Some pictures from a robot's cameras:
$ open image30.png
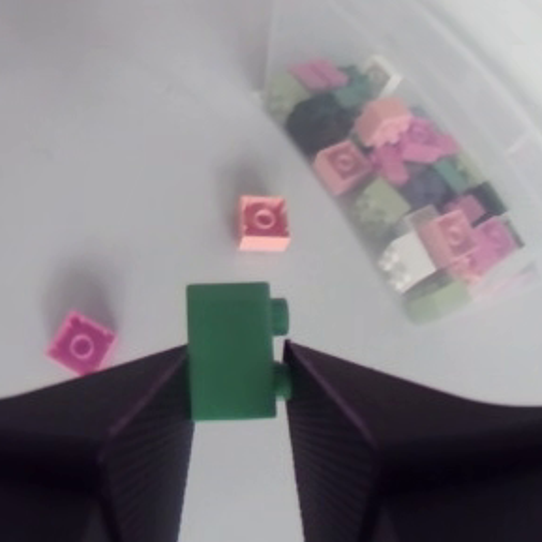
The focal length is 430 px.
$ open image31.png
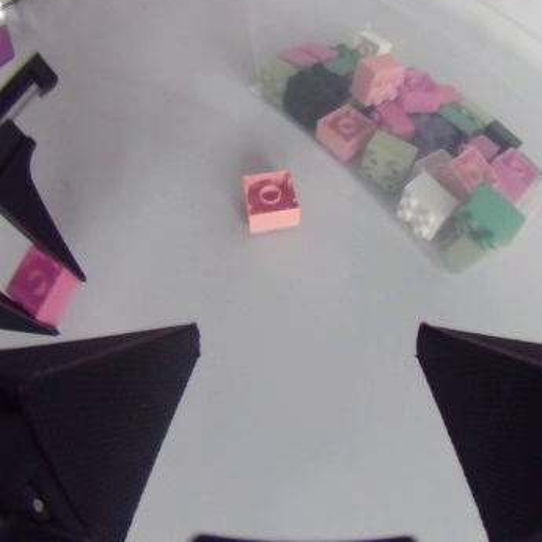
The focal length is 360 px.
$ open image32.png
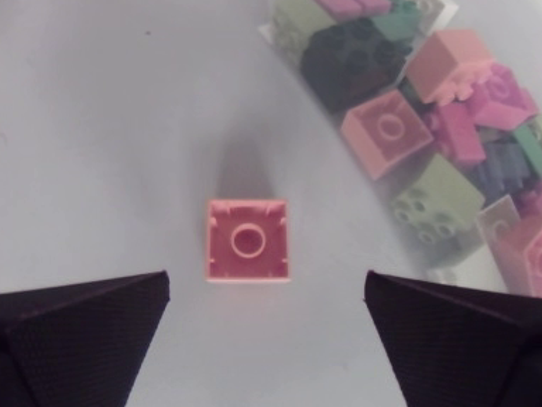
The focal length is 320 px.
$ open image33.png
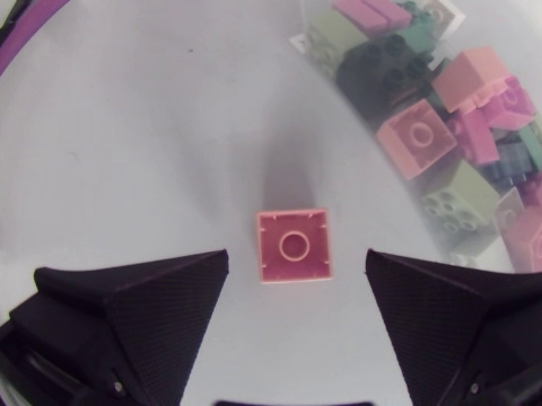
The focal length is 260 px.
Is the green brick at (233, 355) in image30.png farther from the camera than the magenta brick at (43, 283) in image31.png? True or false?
false
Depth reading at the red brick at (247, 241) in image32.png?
about 4.9 in
